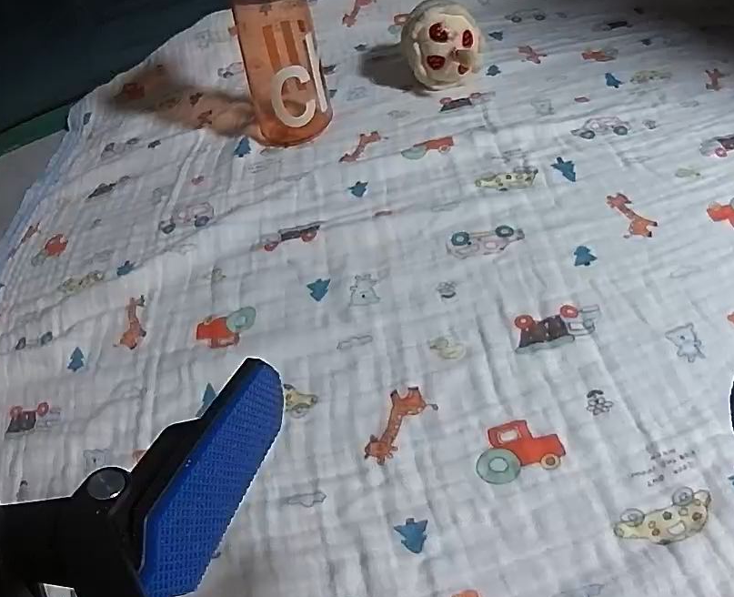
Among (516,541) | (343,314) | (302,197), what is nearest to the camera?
(516,541)

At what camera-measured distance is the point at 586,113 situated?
1.517 feet

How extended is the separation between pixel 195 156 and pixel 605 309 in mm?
407

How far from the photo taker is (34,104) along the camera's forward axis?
65.8 centimetres

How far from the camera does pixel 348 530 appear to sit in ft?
0.877

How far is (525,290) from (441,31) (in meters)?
0.281

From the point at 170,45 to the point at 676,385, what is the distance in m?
0.672

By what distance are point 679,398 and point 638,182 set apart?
0.639 ft

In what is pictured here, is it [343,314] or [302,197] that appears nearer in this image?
[343,314]

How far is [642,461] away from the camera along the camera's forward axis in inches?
9.93

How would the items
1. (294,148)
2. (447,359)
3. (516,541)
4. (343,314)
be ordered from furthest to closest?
(294,148), (343,314), (447,359), (516,541)

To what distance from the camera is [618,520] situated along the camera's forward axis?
237mm

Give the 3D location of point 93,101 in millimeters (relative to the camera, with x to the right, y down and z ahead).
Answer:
(-371, -231, 640)

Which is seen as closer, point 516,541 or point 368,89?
point 516,541

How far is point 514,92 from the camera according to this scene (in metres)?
0.507

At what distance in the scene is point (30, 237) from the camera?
19.69 inches

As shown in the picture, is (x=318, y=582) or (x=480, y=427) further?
(x=480, y=427)

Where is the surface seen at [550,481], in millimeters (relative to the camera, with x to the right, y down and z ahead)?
(86, 94, 260)

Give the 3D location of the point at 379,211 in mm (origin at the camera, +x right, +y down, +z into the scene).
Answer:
(9, -66, 425)

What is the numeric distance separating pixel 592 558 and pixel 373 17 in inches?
24.90

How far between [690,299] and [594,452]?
0.410 ft

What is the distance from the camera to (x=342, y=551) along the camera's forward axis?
261mm

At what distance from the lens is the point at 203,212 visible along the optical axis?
46.5 centimetres
